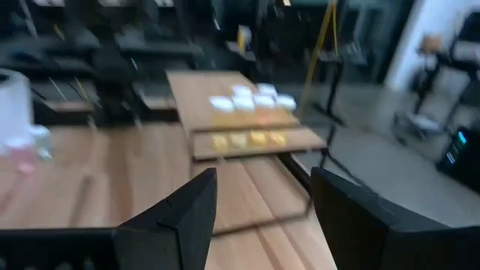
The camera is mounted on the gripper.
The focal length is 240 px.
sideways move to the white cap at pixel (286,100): Right by 44 mm
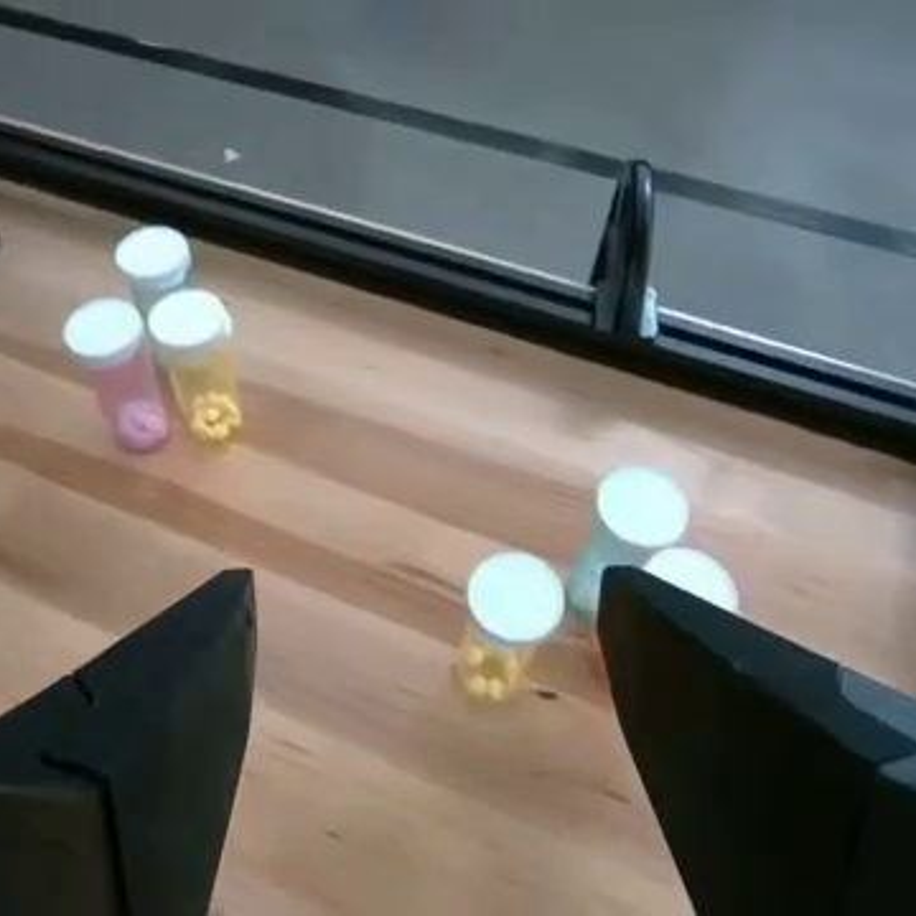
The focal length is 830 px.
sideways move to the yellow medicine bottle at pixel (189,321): Left by 69 mm
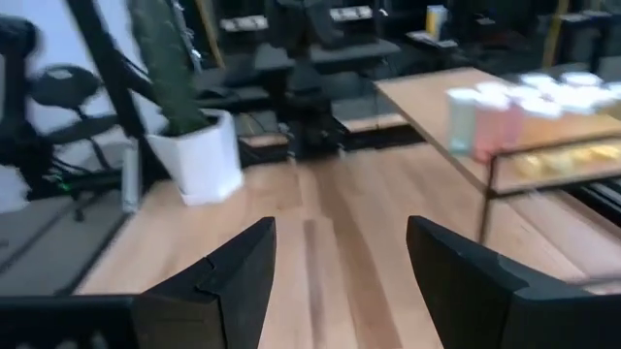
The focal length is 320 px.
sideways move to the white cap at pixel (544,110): Right by 167 mm
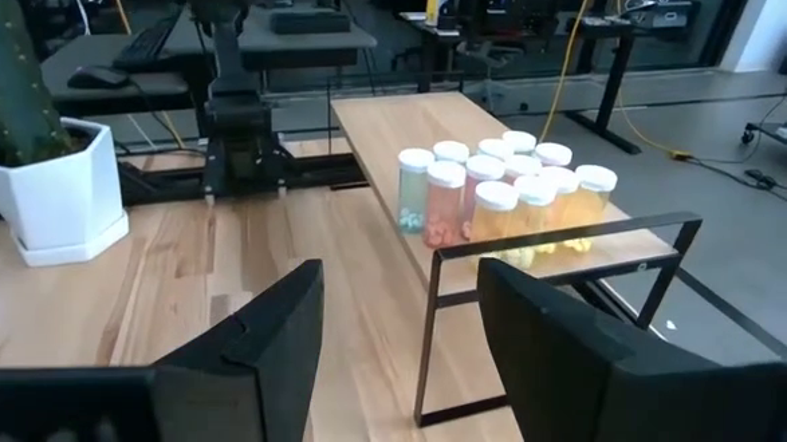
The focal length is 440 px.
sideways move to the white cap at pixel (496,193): Right by 71 mm
